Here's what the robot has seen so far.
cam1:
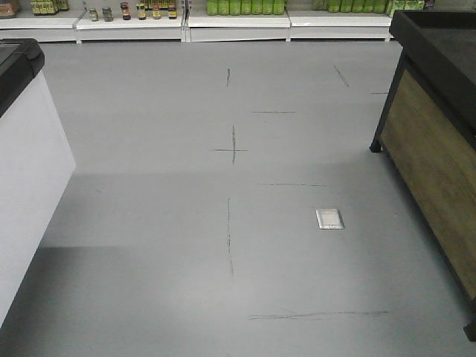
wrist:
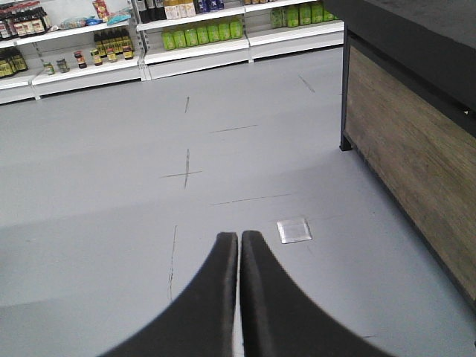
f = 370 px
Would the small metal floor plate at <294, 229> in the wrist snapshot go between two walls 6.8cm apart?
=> nope
